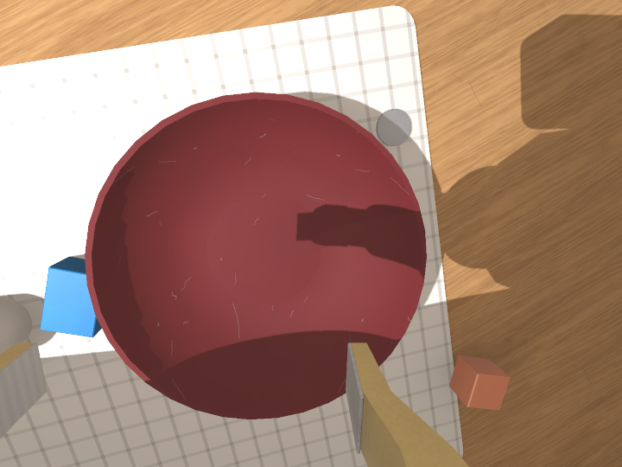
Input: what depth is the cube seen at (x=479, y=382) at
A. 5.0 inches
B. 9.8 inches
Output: B
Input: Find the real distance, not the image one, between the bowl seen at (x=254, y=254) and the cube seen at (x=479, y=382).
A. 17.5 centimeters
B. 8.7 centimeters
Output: A
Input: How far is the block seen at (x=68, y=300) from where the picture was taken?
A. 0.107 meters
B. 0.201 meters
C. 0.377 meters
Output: B
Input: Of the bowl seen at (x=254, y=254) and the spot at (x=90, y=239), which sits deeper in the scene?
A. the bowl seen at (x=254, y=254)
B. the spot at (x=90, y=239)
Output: A
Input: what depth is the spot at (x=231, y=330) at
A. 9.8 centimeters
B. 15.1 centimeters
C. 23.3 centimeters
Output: C
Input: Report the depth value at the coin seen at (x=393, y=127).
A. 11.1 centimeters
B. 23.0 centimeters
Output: B
